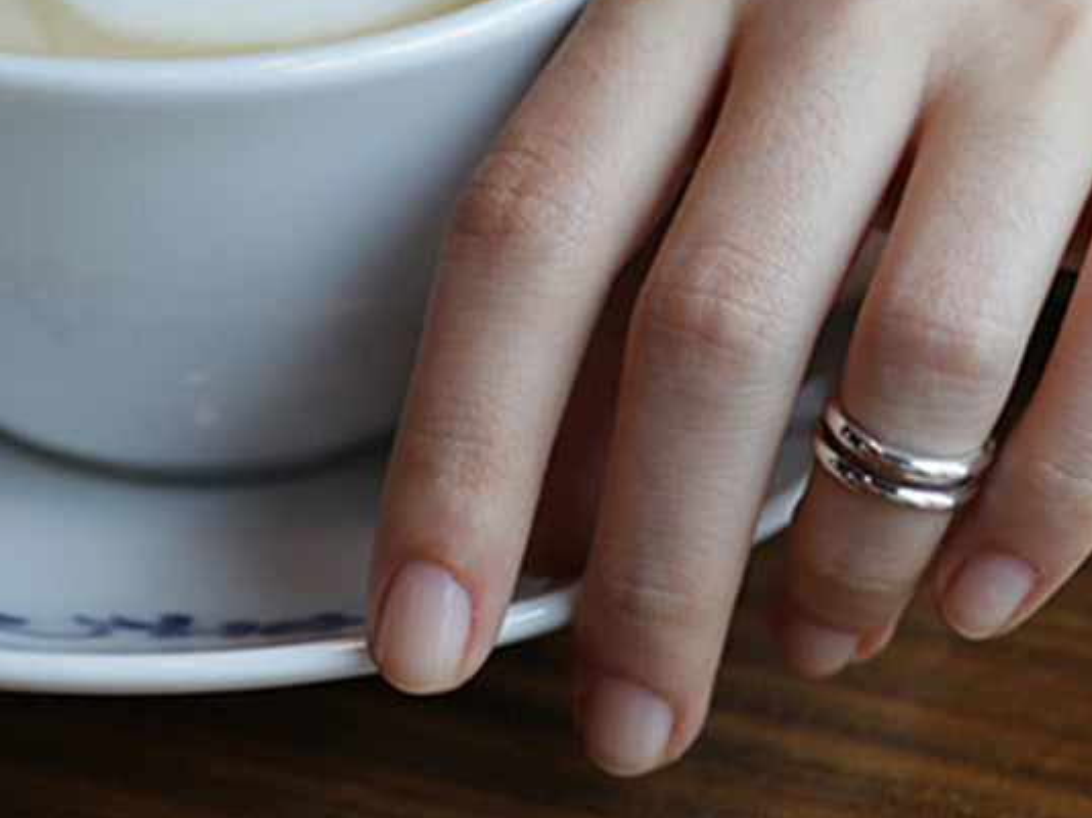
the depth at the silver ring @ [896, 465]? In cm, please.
Close to 29 centimetres.
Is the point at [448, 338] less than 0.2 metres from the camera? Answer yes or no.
No
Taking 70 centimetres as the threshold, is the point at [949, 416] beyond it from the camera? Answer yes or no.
No
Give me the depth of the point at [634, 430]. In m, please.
The point at [634, 430] sits about 0.29 metres away.
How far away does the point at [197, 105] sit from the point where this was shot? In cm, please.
It's roughly 29 centimetres from the lens.
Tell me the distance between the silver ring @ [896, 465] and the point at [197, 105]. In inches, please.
About 3 inches.
